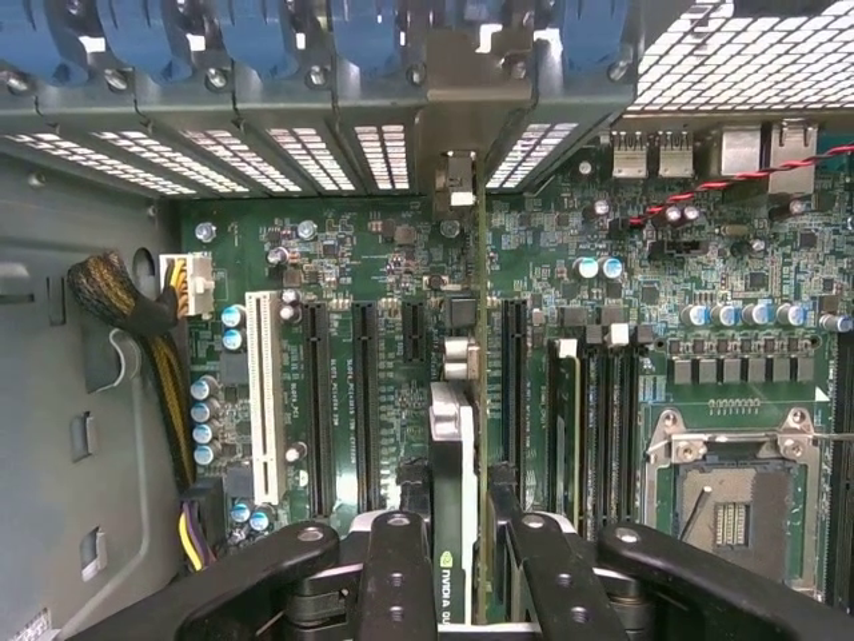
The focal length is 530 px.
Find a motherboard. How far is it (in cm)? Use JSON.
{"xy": [645, 363], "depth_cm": 22.2}
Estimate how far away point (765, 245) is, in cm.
21.9
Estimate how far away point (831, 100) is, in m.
0.172
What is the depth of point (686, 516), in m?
0.227
